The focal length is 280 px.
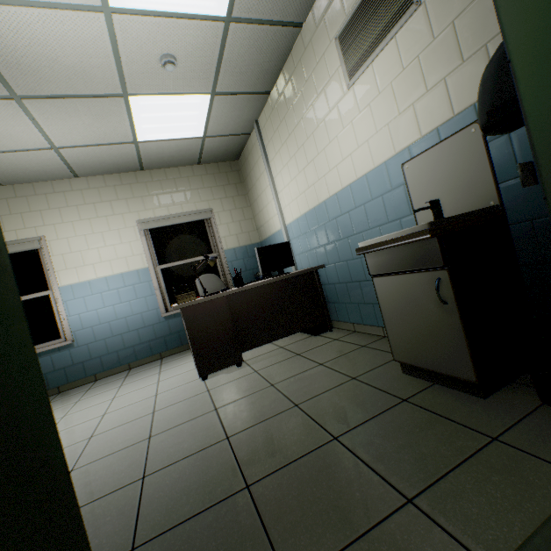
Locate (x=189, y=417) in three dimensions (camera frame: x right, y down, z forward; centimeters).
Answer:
(-69, 113, 225)

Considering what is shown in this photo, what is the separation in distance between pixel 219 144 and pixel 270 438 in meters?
4.57

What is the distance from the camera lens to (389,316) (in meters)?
1.94

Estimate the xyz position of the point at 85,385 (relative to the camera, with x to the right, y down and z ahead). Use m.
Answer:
(-2.96, 1.71, 4.38)

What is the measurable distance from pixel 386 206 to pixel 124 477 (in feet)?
8.92

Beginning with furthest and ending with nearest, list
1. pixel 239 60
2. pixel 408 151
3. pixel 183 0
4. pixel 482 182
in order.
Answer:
1. pixel 239 60
2. pixel 183 0
3. pixel 408 151
4. pixel 482 182

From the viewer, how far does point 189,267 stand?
5.29 metres

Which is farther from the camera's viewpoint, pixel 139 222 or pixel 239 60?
pixel 139 222

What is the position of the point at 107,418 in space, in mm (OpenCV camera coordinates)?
(-1623, 1375, 2719)

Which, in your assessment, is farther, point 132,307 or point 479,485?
point 132,307

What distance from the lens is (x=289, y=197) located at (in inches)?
159

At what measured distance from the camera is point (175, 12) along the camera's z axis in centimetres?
239

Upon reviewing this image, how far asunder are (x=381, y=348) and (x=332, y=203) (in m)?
1.64

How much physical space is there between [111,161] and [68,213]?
1138 millimetres

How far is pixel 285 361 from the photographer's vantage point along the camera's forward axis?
117 inches

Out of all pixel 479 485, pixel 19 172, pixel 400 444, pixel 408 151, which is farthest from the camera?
pixel 19 172

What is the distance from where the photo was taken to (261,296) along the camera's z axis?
3380mm

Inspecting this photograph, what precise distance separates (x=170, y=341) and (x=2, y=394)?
195 inches

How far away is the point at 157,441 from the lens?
1.99 meters

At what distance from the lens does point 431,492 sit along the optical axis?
1.05 m

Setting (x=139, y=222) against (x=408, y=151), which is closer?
(x=408, y=151)

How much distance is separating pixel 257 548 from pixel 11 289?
1172mm

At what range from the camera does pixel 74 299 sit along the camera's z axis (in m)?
4.51
